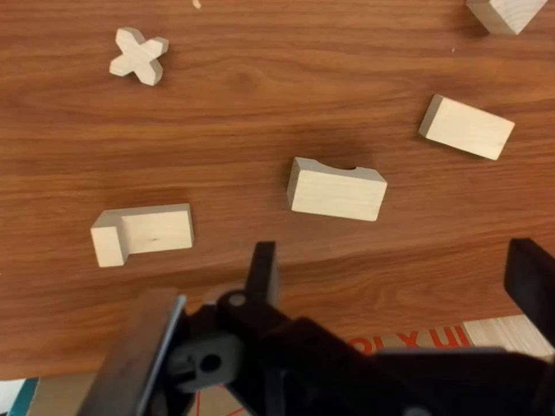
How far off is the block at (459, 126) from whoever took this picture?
11.7 in
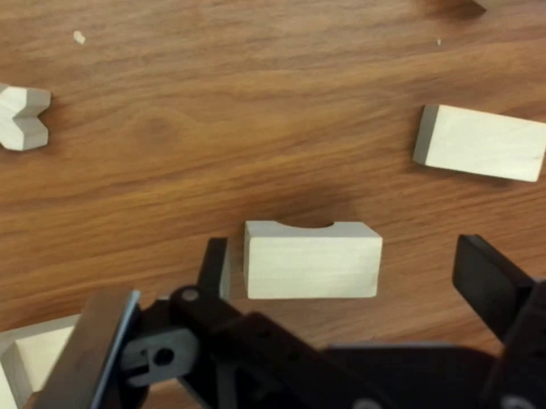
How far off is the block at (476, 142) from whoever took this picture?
8.1 in
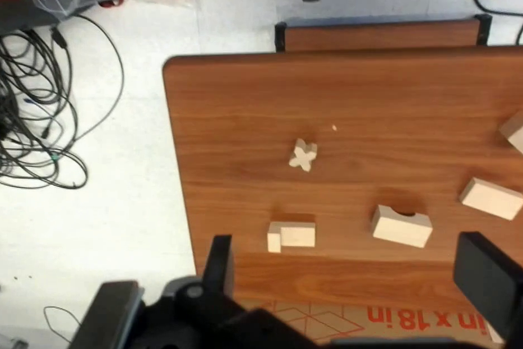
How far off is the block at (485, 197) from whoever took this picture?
18.2 in
